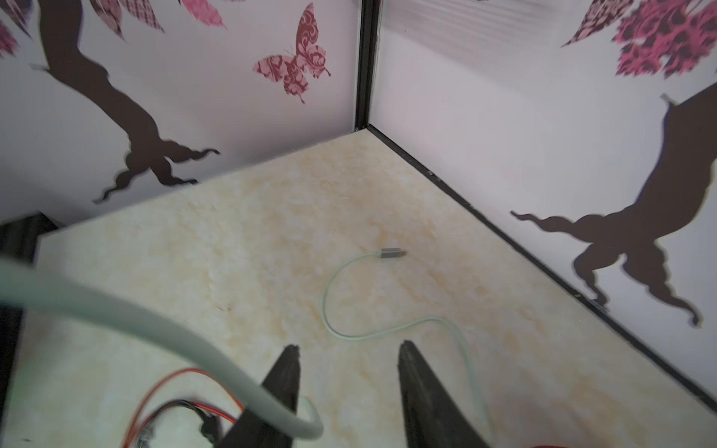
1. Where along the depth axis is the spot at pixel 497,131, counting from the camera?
45.8 centimetres.
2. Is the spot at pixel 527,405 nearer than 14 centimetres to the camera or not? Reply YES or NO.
NO.
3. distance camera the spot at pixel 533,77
38.6 centimetres.
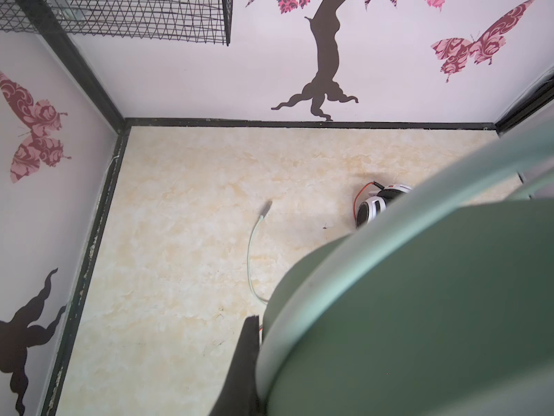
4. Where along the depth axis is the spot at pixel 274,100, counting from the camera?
65.7 centimetres.
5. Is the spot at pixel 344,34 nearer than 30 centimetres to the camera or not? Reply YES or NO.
NO.
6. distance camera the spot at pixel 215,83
59.0 centimetres.
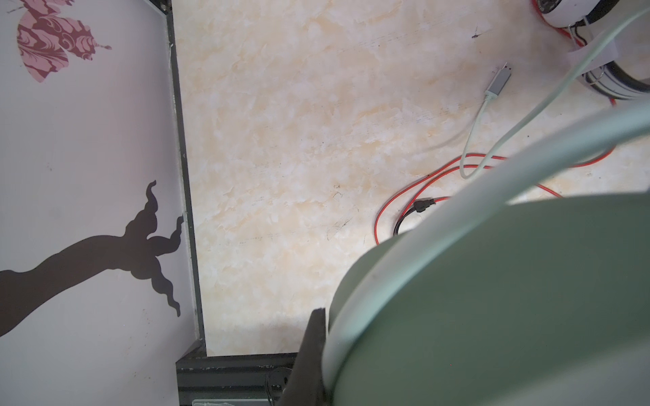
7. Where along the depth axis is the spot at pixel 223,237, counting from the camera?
41.9 centimetres.
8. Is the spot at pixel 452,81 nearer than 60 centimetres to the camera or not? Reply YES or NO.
YES.
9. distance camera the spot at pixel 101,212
35.9 centimetres.
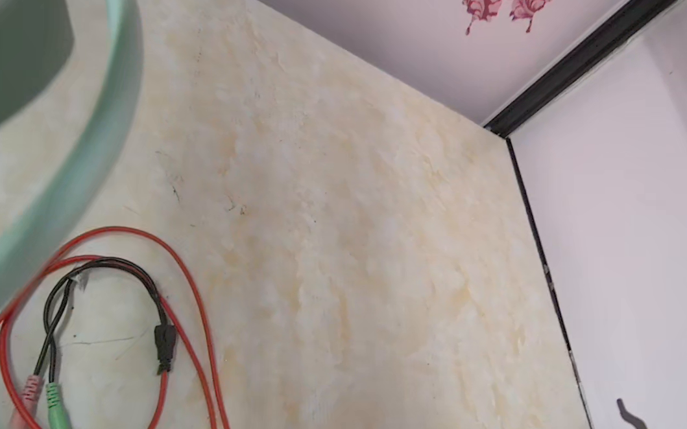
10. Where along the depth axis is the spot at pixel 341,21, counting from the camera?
65.6 centimetres.
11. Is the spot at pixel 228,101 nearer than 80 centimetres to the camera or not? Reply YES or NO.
YES.
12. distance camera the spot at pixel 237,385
30.9 centimetres.
